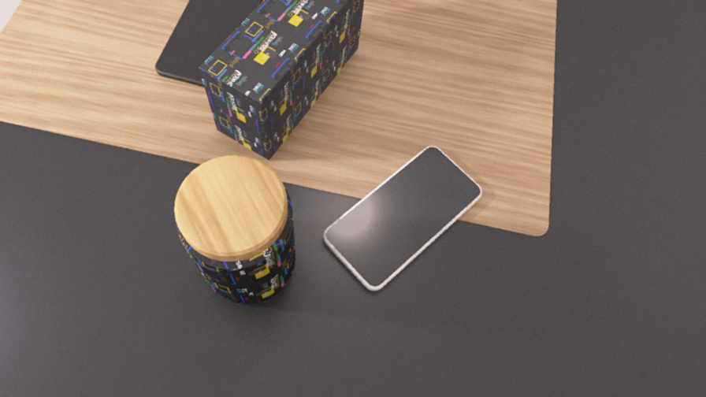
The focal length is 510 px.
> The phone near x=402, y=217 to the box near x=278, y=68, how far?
about 17.4 cm
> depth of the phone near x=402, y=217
about 47.7 cm
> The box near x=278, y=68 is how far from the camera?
about 42.8 cm
